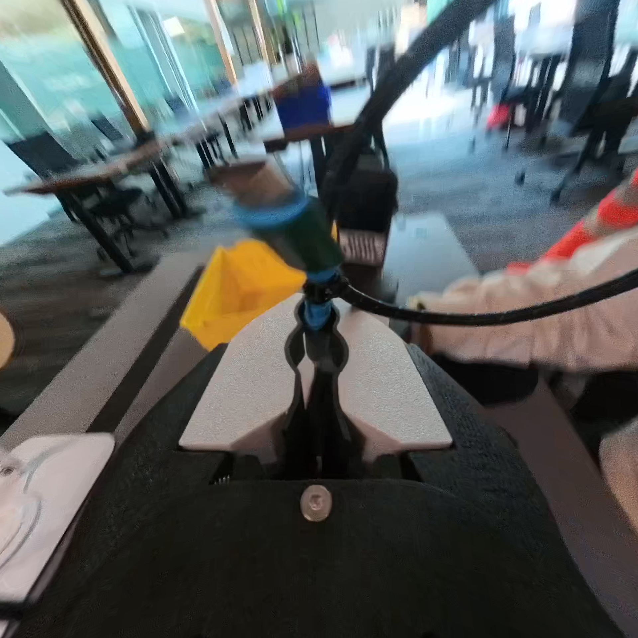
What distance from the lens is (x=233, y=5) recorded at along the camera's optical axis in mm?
4761

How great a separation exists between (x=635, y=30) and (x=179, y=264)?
311.3 centimetres

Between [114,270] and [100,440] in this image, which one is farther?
[114,270]

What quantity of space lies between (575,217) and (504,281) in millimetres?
2359

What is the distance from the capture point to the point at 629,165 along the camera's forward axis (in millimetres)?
2148

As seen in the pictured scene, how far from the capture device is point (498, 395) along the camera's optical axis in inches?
12.20

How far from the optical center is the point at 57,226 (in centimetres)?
389.1

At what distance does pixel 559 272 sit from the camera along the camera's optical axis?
0.312 metres

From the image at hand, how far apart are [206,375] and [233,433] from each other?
24mm

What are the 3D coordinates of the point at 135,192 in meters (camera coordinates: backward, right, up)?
(-2.613, -1.792, 1.234)

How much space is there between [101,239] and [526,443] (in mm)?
2910

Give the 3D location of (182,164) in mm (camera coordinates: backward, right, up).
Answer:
(-4251, -2166, 2446)

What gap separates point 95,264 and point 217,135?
2460 mm

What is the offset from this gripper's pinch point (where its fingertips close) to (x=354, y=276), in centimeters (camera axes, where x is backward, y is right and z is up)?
(-10.6, 3.4, 3.0)

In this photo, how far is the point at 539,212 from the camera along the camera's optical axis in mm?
2048

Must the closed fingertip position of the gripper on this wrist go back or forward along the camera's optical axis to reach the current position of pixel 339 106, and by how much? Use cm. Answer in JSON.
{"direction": "forward", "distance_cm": 148.8}

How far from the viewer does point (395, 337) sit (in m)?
0.097

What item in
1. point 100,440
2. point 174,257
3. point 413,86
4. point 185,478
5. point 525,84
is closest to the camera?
point 185,478

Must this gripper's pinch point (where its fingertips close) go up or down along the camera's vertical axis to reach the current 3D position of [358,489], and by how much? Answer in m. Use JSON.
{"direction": "down", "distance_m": 0.042}

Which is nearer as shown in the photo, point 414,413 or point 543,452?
point 414,413

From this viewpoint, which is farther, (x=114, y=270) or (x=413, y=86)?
(x=413, y=86)

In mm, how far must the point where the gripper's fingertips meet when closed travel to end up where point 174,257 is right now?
788

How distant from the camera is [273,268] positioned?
0.522 metres

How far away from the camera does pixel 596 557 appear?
0.214 m

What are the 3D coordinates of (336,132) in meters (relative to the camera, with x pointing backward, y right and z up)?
(-1.441, 0.094, 1.003)

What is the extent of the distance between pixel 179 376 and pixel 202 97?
249.93 inches

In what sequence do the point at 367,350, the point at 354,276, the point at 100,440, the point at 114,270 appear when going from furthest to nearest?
the point at 114,270 → the point at 100,440 → the point at 354,276 → the point at 367,350
